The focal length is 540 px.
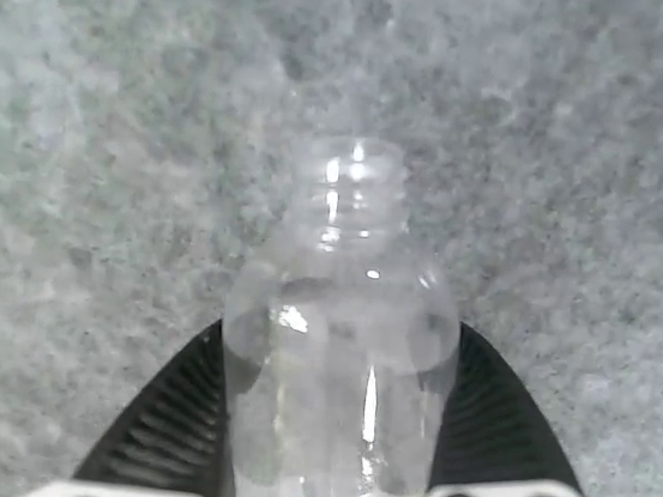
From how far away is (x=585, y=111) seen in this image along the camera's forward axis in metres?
0.101

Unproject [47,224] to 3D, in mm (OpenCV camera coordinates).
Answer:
(-57, -5, 111)

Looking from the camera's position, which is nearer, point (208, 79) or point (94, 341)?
point (208, 79)

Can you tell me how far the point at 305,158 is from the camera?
104 mm

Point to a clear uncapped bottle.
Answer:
(342, 298)

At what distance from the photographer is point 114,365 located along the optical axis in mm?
125

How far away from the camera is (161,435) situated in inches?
3.51

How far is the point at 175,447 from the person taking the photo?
0.286 ft

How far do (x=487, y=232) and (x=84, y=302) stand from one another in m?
0.086

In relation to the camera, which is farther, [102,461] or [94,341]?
[94,341]

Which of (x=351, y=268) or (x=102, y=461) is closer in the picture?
(x=102, y=461)

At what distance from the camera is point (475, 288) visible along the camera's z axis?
0.117m

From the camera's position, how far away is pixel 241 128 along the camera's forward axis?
4.06 inches

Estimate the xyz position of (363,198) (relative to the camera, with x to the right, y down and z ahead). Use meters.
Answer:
(0.006, -0.010, 0.102)

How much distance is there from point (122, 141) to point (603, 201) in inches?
3.78

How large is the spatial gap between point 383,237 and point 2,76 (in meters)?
0.076

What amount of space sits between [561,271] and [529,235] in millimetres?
12

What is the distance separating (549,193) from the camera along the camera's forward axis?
0.108 m
